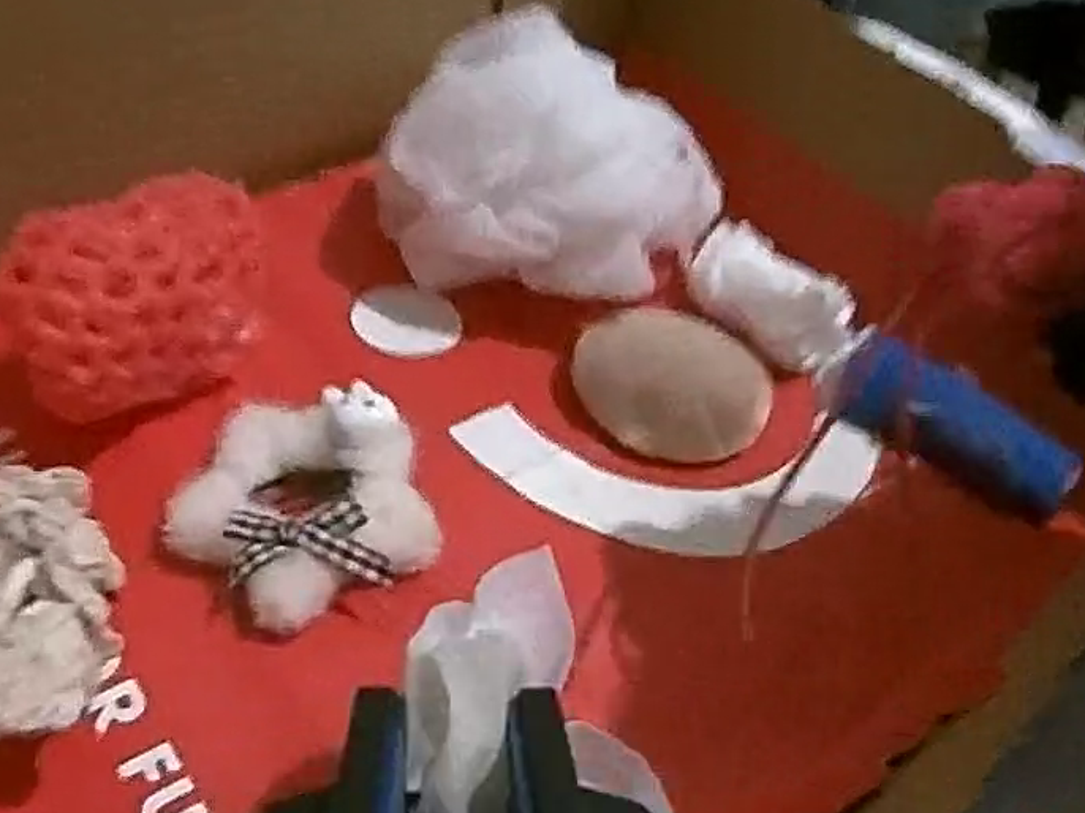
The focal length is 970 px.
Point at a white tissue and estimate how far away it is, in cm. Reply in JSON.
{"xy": [533, 171], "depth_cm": 24.6}
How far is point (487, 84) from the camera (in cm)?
24.9
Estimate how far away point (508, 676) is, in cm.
12.3
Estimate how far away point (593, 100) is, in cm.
24.8
